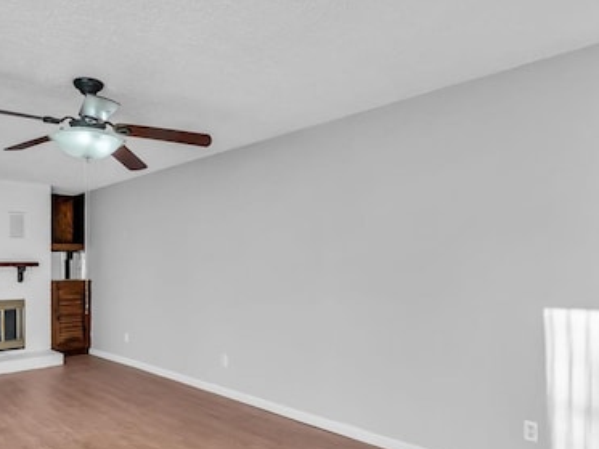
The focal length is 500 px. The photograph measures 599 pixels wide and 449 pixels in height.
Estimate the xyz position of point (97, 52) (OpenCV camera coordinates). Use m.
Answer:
(-1.10, -0.93, 2.67)

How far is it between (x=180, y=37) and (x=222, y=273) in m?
2.84

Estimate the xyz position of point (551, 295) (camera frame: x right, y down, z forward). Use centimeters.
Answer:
(141, 41, 300)

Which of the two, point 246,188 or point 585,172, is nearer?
point 585,172

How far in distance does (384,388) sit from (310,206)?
5.16ft

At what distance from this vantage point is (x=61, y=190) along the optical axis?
700cm

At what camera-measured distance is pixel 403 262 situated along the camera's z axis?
143 inches

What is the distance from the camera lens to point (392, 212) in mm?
3715

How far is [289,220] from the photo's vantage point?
441cm

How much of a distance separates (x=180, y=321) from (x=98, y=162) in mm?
1990

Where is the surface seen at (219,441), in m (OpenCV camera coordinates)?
(-0.62, 1.67, 3.66)

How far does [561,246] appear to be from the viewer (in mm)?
2984

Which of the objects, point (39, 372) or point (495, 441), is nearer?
point (495, 441)

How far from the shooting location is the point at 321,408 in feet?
13.2

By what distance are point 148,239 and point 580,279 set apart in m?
4.62

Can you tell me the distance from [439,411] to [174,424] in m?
2.14

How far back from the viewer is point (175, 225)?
18.5ft

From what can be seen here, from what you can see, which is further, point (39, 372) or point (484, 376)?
point (39, 372)

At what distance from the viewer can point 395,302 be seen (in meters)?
3.64

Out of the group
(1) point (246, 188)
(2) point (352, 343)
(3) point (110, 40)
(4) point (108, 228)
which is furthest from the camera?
(4) point (108, 228)

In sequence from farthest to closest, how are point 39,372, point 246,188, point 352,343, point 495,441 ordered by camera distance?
point 39,372 → point 246,188 → point 352,343 → point 495,441

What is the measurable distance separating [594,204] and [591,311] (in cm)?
58

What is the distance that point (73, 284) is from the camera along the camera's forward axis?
22.8 feet
